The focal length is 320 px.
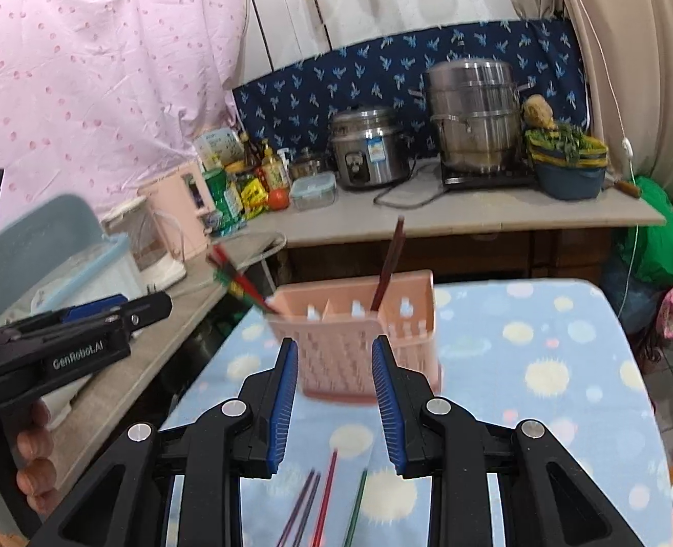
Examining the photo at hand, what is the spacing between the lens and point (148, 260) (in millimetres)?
710

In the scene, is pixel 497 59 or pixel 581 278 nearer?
pixel 581 278

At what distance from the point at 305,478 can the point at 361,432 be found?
8.8 centimetres

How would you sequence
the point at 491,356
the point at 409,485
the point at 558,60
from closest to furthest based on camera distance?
the point at 409,485
the point at 491,356
the point at 558,60

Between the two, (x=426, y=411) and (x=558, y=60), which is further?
(x=558, y=60)

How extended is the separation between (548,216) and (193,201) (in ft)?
3.018

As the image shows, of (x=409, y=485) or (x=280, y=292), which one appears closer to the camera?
(x=409, y=485)

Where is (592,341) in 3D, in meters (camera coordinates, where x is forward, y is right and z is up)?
(0.333, 0.363, -0.098)

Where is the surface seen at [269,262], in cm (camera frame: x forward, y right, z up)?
(91.5, -19.5, 3.2)

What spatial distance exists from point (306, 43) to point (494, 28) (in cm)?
77.5

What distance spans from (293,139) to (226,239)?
0.663 meters

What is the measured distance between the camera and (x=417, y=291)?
0.349 metres

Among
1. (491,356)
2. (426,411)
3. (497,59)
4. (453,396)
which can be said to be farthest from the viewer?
(497,59)

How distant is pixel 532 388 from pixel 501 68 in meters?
0.775

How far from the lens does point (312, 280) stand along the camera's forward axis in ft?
3.315

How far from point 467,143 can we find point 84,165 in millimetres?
1044

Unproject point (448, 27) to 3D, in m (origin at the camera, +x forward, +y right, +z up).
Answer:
(0.834, 0.407, 0.883)

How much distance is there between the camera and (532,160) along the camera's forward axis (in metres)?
0.695

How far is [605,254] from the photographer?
674 mm

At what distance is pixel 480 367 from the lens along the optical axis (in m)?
0.373

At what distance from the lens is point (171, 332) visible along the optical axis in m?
0.519

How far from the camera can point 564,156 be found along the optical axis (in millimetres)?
567

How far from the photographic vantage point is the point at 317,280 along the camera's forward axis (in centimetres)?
100.5
